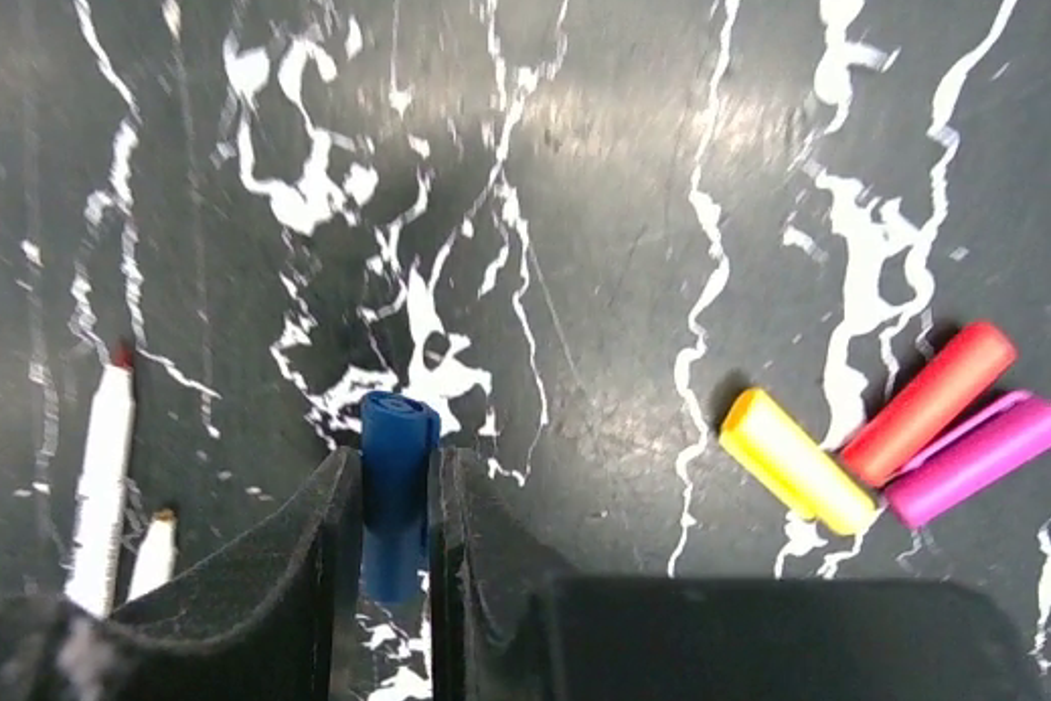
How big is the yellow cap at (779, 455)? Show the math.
Actual size ≈ 4.3 cm
Opposite edges: (733, 408), (857, 533)
Size in pixels = √((857 - 733)² + (533 - 408)²) = 176 px
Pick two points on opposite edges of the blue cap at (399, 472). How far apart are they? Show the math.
Actual size ≈ 3.9 cm
Opposite edges: (399, 396), (399, 600)
Size in pixels = 600 - 396 = 204 px
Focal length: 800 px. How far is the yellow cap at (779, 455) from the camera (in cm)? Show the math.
Distance from the camera = focal length × actual size / size in pixels = 800 × 4.3 / 176 = 19.5 cm
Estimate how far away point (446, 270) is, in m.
0.182
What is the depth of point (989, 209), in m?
0.175
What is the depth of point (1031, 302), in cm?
18.0
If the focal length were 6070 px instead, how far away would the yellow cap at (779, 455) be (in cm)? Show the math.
Distance from the camera = focal length × actual size / size in pixels = 6070 × 4.3 / 176 = 148.3 cm
